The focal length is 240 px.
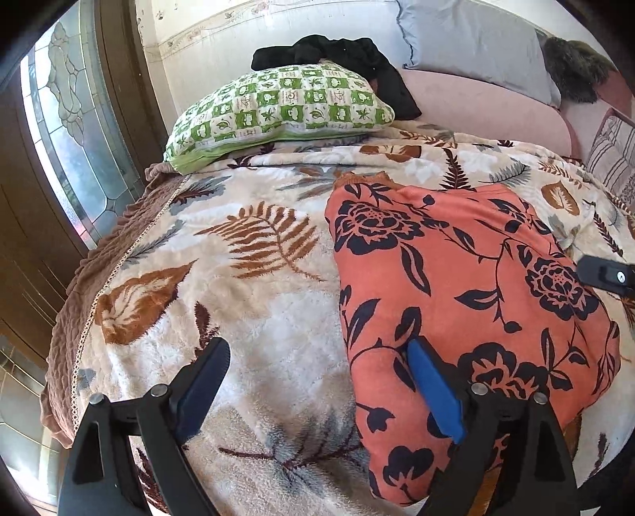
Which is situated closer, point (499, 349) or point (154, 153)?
point (499, 349)

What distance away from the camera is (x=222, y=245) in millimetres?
275

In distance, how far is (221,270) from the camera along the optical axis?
0.752 ft

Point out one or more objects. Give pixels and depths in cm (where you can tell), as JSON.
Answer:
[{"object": "green checked pillow", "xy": [278, 112], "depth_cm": 40.1}, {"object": "leaf-patterned blanket", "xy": [258, 310], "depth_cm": 19.4}, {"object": "stained-glass window", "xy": [68, 131]}, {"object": "grey pillow", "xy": [469, 48]}, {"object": "pink cushion", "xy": [489, 104], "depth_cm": 42.7}]

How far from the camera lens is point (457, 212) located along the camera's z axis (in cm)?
19.5

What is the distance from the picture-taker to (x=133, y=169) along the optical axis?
686 mm

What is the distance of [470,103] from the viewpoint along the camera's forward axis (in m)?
0.44

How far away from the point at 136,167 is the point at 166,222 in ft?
2.20

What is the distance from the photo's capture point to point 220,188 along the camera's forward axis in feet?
1.32

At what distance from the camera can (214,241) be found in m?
0.28

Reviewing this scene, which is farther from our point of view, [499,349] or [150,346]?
[150,346]

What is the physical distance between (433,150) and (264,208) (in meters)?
0.35

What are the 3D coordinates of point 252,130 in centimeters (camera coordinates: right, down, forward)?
(-12.9, -28.5, 41.6)

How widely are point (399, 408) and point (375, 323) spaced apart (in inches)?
1.79

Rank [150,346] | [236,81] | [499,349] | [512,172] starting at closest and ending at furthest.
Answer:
[499,349]
[150,346]
[512,172]
[236,81]

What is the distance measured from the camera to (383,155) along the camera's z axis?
15.16 inches

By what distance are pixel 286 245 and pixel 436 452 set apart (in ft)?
0.75

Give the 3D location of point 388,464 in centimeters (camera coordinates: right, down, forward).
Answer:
(3.1, 8.2, 7.7)
